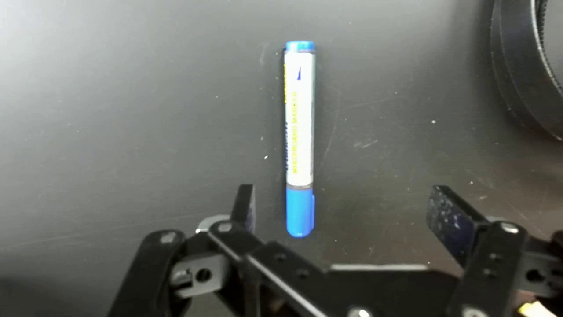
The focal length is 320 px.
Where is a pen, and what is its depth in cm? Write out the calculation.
Location: (299, 128)
Endpoints: (299, 41), (299, 237)
Size in pixels = 237 - 41 = 196 px
Physical size ≈ 13.0 cm
Distance from the camera = focal length · physical size / size in pixels = 320 · 13.0 / 196 = 21.2 cm
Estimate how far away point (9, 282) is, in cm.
22.3
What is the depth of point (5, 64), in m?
0.189
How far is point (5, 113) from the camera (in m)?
0.196
